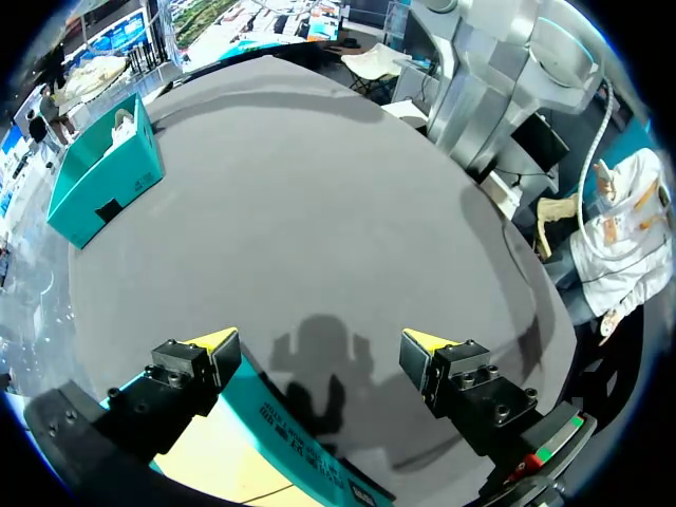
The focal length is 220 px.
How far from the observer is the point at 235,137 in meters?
0.44

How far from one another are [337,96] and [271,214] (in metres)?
0.46

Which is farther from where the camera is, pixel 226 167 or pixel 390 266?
pixel 226 167

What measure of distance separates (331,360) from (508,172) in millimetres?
1187

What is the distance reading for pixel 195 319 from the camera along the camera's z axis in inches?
10.93

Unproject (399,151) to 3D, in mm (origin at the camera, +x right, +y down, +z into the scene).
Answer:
(160, -236, 465)

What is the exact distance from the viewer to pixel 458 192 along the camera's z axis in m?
0.43

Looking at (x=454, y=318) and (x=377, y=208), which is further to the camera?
(x=377, y=208)

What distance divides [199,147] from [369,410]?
618mm

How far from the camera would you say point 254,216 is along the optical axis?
1.172 ft

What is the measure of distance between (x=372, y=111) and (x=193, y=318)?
64.4 centimetres

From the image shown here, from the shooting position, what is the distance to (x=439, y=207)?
1.337 feet

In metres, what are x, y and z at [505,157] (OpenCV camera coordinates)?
(0.852, -0.464, 0.769)

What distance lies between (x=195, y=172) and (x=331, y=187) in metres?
0.29

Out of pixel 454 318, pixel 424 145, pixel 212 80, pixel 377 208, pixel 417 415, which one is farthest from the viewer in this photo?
pixel 212 80

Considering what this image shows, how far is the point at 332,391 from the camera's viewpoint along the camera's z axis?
0.26 m

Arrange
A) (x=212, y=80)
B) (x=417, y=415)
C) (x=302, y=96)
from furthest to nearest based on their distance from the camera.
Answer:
(x=212, y=80)
(x=302, y=96)
(x=417, y=415)

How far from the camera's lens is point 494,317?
0.32 metres

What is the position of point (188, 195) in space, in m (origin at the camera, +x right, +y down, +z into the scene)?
(-0.277, -0.111, 0.362)

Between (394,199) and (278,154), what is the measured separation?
0.821 feet

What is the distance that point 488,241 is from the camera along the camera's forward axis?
39.0 cm

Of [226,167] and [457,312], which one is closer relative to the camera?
[457,312]

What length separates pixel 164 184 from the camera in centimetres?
36.8
